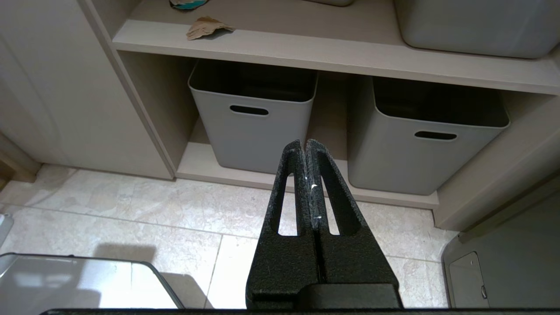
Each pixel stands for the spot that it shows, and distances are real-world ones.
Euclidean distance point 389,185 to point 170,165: 570 millimetres
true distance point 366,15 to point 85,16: 457 millimetres
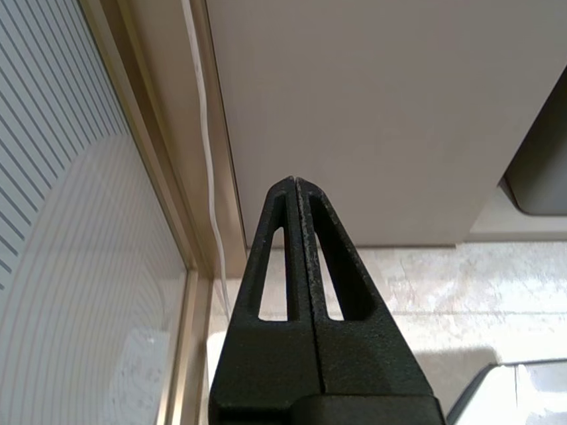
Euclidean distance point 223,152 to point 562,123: 520 millimetres
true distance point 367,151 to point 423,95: 110 millimetres
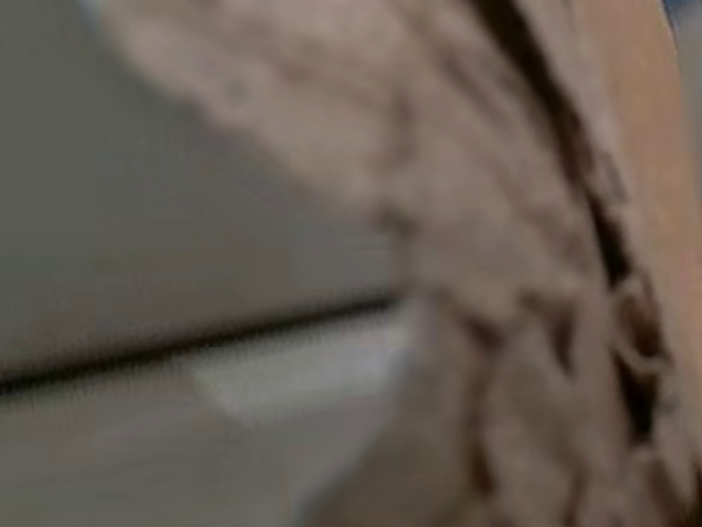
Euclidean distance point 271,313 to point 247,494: 41 millimetres
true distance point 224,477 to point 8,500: 36 millimetres
